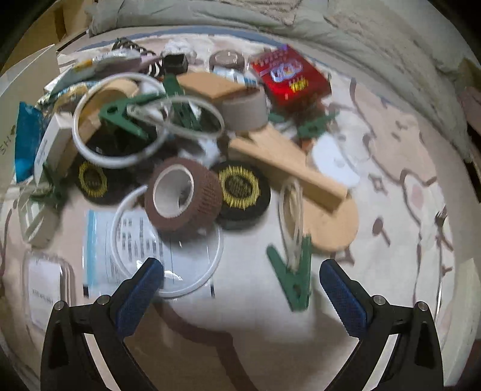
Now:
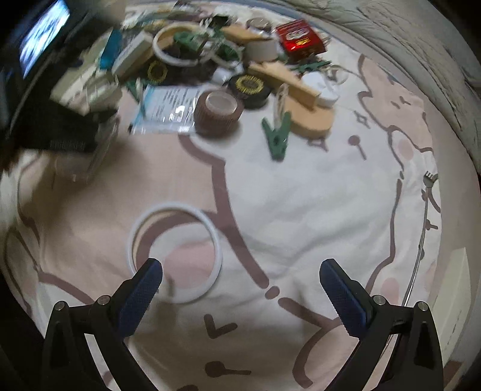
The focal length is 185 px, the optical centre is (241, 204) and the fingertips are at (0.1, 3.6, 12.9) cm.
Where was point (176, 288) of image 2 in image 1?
out of view
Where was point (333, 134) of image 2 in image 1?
[358, 232]
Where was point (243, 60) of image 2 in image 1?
[219, 133]
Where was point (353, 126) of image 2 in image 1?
[373, 203]
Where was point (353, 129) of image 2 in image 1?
[374, 208]
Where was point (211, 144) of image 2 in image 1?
[202, 311]
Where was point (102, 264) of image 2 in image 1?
out of view
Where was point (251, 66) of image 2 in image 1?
[232, 143]
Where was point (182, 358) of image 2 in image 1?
out of view
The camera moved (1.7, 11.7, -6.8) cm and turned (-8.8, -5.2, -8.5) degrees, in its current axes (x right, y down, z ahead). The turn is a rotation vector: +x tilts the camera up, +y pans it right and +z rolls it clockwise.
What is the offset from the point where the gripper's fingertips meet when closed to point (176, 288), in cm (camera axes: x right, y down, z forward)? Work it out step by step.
In image 1: out of view, so can't triangulate
Estimated depth ~ 13.7 cm
Right of the camera ~ -5.5 cm
Down from the camera ~ 7.1 cm
From the fingertips = (right, down, depth) - fingertips = (-5.5, 7.1, 13.7) - (0.1, 3.6, 12.9) = (-5.6, 3.5, 0.8) cm
Would the fingertips close on that exact spot? no
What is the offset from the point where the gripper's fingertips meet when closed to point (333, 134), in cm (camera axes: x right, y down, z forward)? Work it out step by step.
In image 1: (358, 232)
Lens distortion: too large to triangulate
Estimated depth ~ 19.9 cm
Right of the camera ~ 11.6 cm
Down from the camera ~ -8.8 cm
From the fingertips = (right, down, depth) - fingertips = (11.6, -8.8, 19.9) - (0.1, 3.6, 12.9) = (11.5, -12.4, 7.0) cm
Would the fingertips close on that exact spot? no
